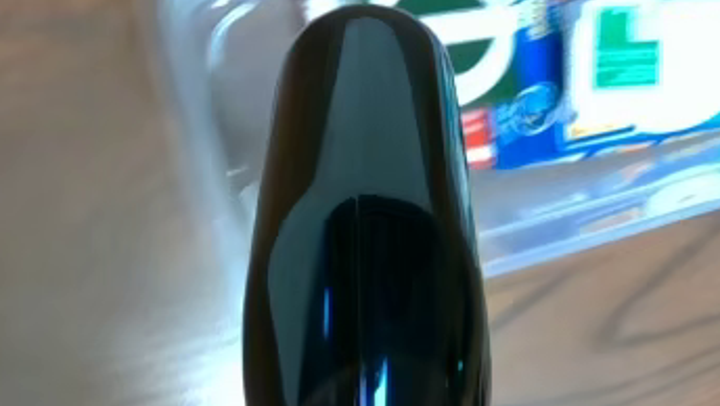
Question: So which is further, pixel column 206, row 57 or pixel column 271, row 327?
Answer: pixel column 206, row 57

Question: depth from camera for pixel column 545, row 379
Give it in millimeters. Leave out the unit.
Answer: 375

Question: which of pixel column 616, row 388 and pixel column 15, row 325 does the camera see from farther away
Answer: pixel column 616, row 388

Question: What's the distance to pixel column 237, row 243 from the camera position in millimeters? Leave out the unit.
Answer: 323

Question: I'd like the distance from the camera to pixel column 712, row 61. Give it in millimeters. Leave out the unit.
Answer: 303

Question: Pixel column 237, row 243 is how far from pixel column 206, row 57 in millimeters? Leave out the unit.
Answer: 86

